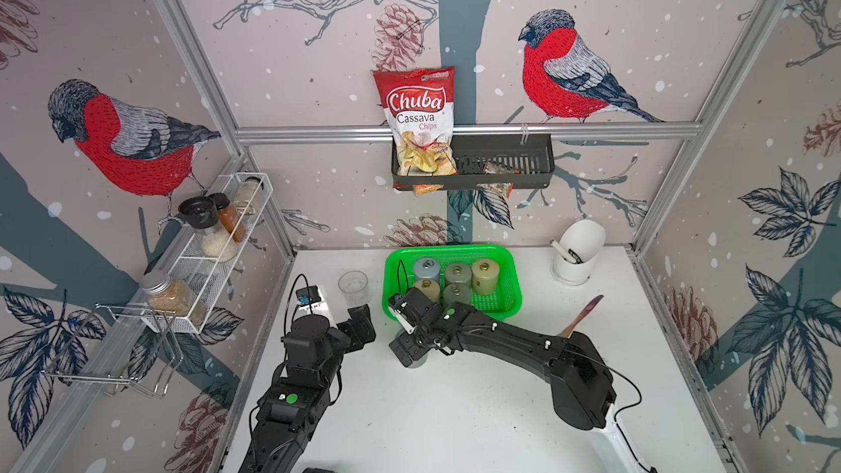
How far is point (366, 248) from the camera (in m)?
1.266
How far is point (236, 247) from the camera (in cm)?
79.3
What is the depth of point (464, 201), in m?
1.159
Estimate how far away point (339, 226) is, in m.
1.213
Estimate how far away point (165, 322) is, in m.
0.622
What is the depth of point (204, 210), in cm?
71.0
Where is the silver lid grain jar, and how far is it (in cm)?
(173, 297), 61.1 cm
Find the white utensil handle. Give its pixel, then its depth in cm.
(566, 255), 106.1 cm
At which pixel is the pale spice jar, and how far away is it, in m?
(246, 191), 0.875 m
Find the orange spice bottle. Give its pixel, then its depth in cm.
(228, 215), 76.3 cm
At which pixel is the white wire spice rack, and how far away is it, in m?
(181, 297), 0.623 m
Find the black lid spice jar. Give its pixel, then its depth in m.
(201, 213), 0.687 m
